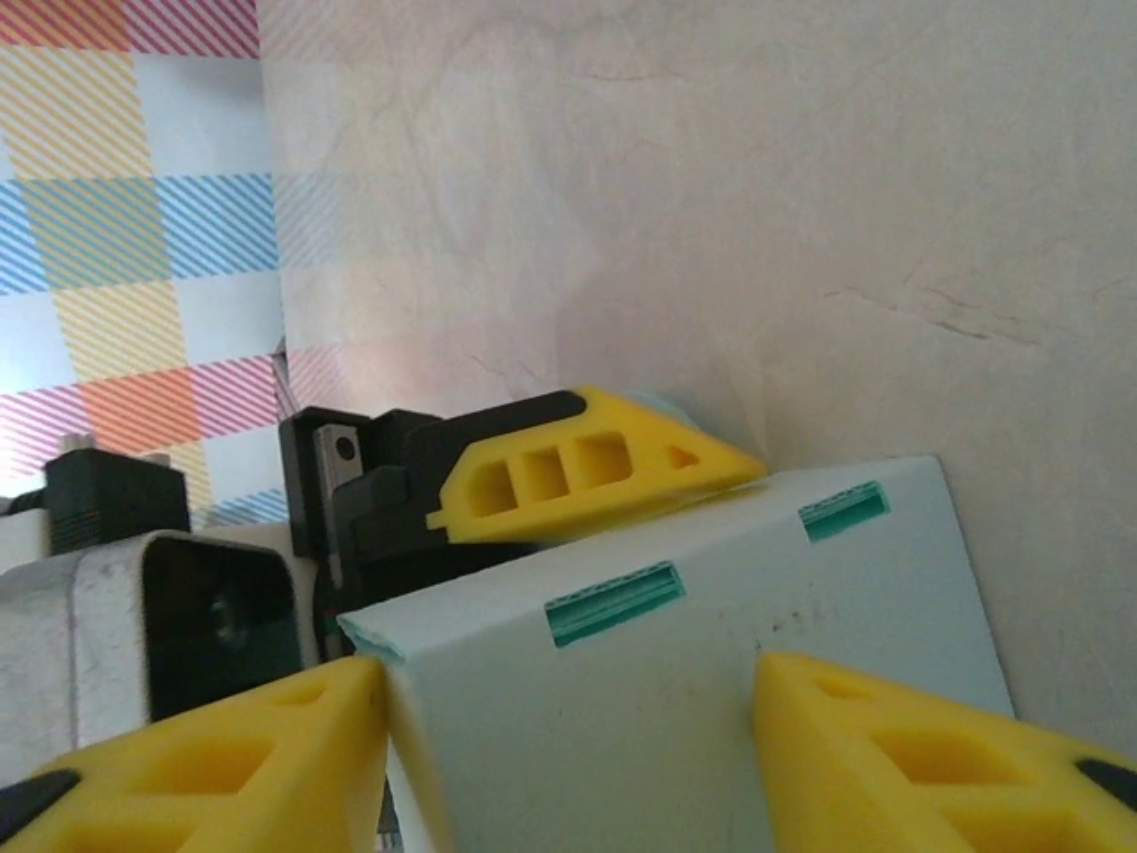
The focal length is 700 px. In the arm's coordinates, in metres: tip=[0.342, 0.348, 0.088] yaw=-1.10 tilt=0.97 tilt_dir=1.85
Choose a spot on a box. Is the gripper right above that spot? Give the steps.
Box: at (571, 683)
Where the gripper would land: (902, 538)
Gap right in the picture ~ 0.007 m (as if seen from straight overhead; perspective puts the point's pixel left of the landing spot)
Gap up in the picture ~ 0.007 m (as if seen from straight overhead; perspective puts the point's pixel below the landing spot)
Picture right, in the arm's axes = (cos(yaw), sin(yaw)) = (cos(-1.10), sin(-1.10)) = (0.454, -0.891)
Picture up, in the arm's axes = (-sin(yaw), cos(yaw)) = (0.891, 0.454)
Move = gap right * picture right + gap up * picture up = 0.007 * (0.454, -0.891) + 0.007 * (0.891, 0.454) = (0.009, -0.003) m
Target = tip + move = (0.342, 0.348) + (0.009, -0.003) = (0.351, 0.345) m
Length of the move = sqrt(0.009**2 + (-0.003)**2) = 0.009 m
Lined up (within 0.02 m)? 0.009 < 0.02, so yes
